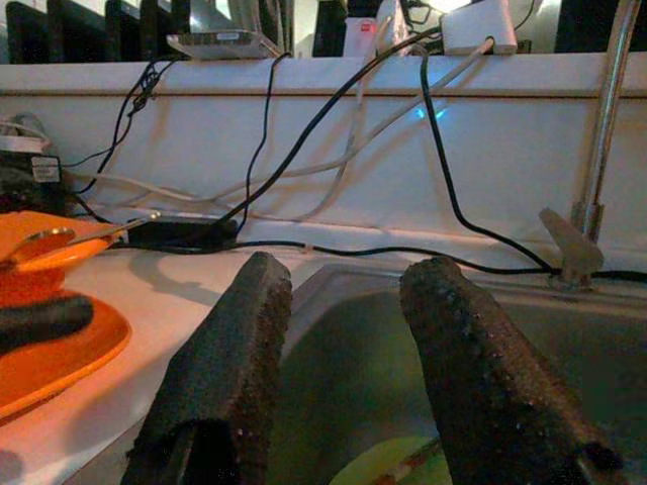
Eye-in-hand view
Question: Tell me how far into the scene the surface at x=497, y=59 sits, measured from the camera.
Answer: About 42.6 cm.

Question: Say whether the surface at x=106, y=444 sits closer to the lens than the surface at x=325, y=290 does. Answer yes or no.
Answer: Yes.

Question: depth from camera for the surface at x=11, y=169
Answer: About 52.8 cm.

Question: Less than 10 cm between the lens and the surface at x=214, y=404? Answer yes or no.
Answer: Yes.

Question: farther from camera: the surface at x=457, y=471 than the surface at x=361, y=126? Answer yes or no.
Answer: No.

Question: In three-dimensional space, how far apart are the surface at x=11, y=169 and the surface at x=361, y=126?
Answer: About 45.5 cm.

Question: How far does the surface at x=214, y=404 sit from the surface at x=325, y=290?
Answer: About 32.9 cm.

